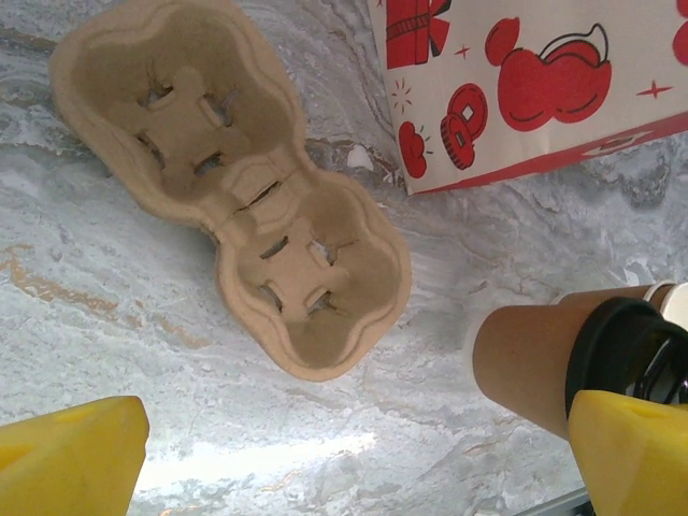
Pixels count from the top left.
Give a pixel on a two-slot pulp cup carrier, and its distance along the optical axis in millimetres.
Answer: (231, 204), 213 mm
Taking depth into account, what's the distance between the point at (619, 307) and the point at (303, 85)?
Answer: About 234 mm.
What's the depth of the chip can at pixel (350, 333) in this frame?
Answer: Not in view.
Give the 3D distance separating the point at (455, 109) and the point at (495, 127).
Answer: About 35 mm.
